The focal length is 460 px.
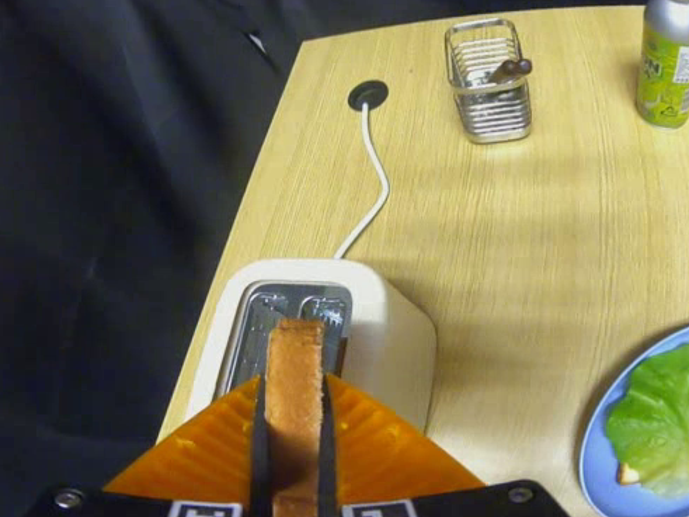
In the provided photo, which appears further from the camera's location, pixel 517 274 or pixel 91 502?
pixel 517 274

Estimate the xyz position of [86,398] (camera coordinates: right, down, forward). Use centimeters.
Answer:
(-43.9, 30.0, 68.8)

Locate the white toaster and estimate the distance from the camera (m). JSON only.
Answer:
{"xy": [369, 335], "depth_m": 0.255}

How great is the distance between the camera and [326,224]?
20.12 inches

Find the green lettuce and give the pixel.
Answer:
(678, 416)

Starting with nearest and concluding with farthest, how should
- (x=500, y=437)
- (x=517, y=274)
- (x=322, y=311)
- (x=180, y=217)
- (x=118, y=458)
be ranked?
(x=322, y=311), (x=500, y=437), (x=517, y=274), (x=118, y=458), (x=180, y=217)

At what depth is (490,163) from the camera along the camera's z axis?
17.85 inches

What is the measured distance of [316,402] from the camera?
0.125 m

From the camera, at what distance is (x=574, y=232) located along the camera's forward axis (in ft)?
1.276

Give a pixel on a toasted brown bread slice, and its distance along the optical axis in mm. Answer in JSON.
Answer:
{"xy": [296, 403], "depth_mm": 124}

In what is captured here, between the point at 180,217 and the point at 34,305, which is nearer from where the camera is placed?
the point at 34,305

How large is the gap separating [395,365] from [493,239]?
0.205 m

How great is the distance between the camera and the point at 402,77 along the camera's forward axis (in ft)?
1.816

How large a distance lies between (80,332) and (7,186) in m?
0.312

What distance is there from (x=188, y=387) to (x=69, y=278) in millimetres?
374

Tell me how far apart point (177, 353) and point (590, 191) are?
79.5cm

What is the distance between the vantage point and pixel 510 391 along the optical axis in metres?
0.360

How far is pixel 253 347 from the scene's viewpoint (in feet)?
0.954

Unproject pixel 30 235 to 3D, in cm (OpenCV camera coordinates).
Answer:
(-51.4, -2.7, 63.2)

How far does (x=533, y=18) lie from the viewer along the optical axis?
49.1 cm
